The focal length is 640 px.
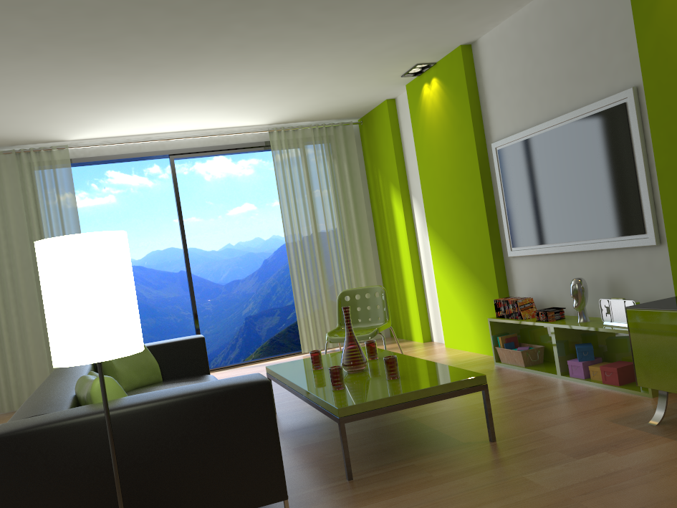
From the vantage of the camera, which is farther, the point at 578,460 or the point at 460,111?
the point at 460,111

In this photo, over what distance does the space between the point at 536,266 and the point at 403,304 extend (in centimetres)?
242

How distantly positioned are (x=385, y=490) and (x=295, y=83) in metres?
3.89

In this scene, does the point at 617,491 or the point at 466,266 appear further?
the point at 466,266

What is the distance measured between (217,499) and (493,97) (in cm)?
389

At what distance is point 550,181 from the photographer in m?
4.56

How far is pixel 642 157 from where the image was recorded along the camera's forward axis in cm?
374

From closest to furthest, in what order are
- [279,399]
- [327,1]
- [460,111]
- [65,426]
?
[65,426] < [327,1] < [279,399] < [460,111]

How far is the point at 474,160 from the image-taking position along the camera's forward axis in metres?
5.33

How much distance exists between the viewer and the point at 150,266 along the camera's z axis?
1275cm

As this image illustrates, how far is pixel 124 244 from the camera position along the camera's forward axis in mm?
2040

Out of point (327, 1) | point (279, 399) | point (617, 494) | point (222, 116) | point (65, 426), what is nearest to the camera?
point (65, 426)

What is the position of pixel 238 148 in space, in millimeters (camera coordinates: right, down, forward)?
(-1130, -1195, 7206)

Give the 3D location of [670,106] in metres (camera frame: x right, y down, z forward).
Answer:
(1.78, -0.79, 3.43)

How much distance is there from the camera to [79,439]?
225cm

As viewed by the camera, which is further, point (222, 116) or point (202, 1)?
point (222, 116)

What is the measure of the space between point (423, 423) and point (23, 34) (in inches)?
130

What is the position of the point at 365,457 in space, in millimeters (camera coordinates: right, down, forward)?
(138, 1059, 3303)

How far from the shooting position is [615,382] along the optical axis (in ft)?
12.8

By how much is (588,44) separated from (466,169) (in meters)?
1.60

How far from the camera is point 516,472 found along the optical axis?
110 inches

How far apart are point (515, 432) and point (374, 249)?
4.43 metres

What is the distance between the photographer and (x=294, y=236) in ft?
23.7
